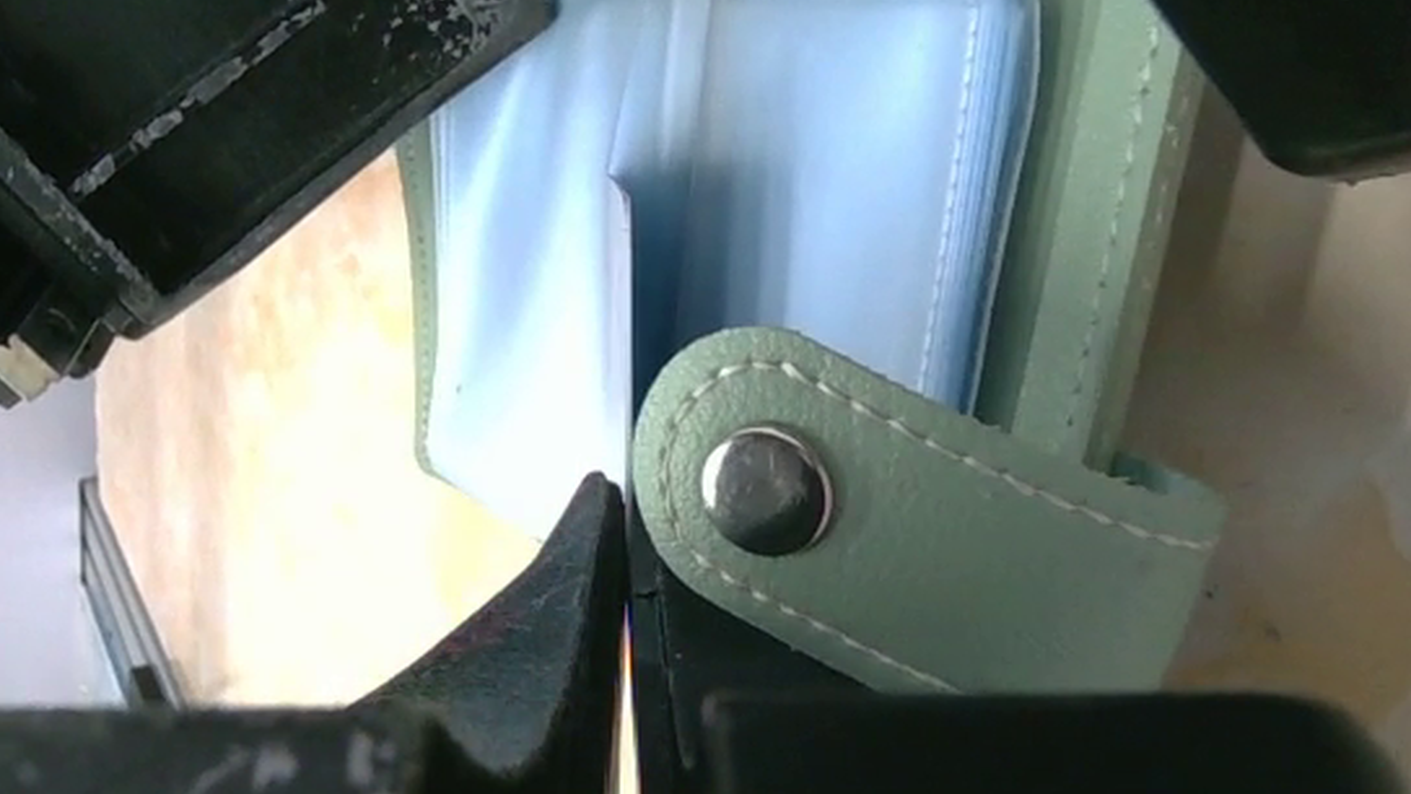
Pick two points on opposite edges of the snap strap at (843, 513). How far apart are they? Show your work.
Actual span: about 4.8 cm
Edges: (637, 438), (1182, 639)
Span in pixels = sqrt((1182 - 637)^2 + (639 - 438)^2) = 581 px
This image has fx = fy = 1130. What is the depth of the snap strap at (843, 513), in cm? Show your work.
Depth = focal length * actual span / span in pixels = 1130 * 4.8 / 581 = 9.3 cm
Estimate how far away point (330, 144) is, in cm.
18.3
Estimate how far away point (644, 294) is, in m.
0.168
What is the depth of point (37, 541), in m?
0.721
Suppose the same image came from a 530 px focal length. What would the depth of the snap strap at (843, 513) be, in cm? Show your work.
Depth = focal length * actual span / span in pixels = 530 * 4.8 / 581 = 4.4 cm
